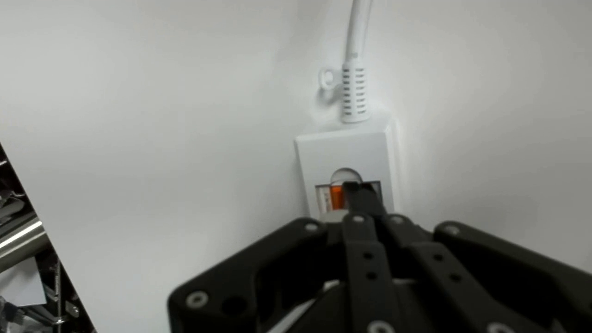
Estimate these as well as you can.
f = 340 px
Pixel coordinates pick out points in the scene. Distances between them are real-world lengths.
how far between the point at column 521, row 20 and the point at column 24, row 205
A rough figure will do.
Around 86 centimetres, point to point.

distance from camera to the point at column 521, row 20? A rough figure will do.
Roughly 16 centimetres from the viewpoint.

How far from the camera would you say the point at column 491, row 123 is? A rough figure will do.
Depth: 17 centimetres.

What's the depth to the point at column 105, row 131? A rough figure will do.
Approximately 25 centimetres.

Estimate the distance between the camera and the point at column 292, row 237. A rough figure will do.
Approximately 11 centimetres.

Is the gap between the camera and the point at column 530, row 245 smaller than 10 centimetres?
No.

